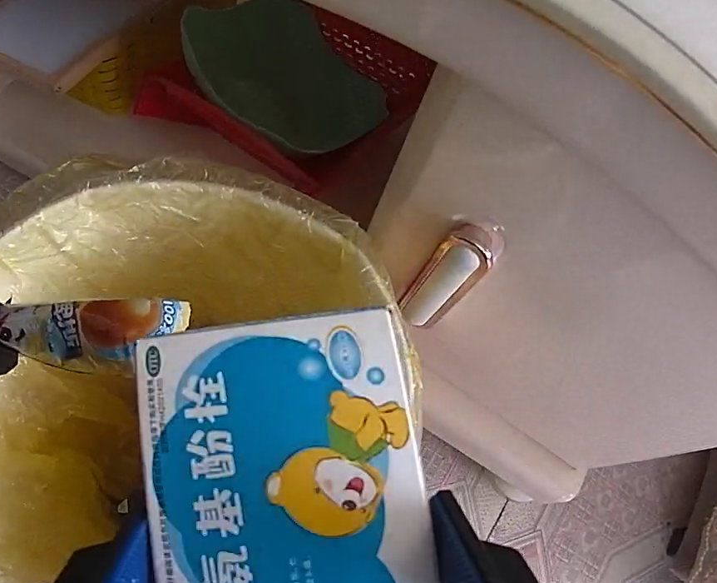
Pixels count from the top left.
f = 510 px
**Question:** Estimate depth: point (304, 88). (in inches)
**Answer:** Approx. 18.9 inches.

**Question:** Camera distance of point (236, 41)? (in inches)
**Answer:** Approx. 19.3 inches.

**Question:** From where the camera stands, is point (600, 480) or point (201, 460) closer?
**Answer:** Point (201, 460).

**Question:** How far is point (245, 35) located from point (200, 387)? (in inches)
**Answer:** Approx. 19.7 inches.

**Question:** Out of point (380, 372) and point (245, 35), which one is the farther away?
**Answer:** Point (245, 35).

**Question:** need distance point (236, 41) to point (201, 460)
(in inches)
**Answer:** Approx. 19.9 inches.

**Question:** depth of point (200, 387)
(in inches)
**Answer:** Approx. 4.2 inches.

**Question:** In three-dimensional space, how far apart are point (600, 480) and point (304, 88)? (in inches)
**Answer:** Approx. 21.9 inches.

